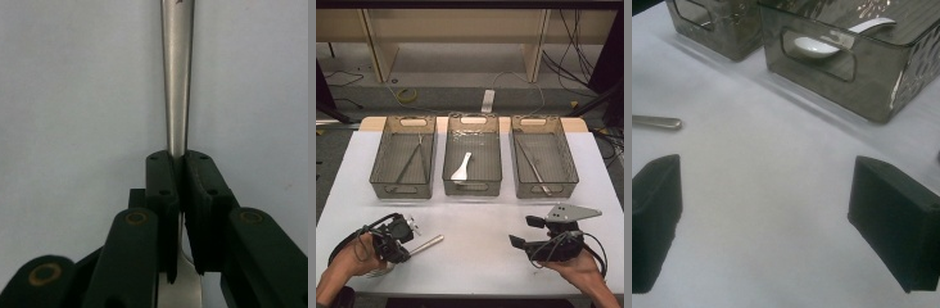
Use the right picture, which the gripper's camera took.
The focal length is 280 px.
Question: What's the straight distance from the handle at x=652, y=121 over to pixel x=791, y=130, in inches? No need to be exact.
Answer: roughly 6 in

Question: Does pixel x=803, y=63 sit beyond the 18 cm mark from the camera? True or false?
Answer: true

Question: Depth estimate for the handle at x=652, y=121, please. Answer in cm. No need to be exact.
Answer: It's roughly 28 cm from the lens.

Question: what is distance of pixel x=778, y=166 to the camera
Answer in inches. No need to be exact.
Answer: Looks like 9 in.

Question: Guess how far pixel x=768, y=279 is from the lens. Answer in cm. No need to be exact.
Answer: That's 18 cm.

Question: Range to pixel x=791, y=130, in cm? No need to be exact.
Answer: The depth is 26 cm.

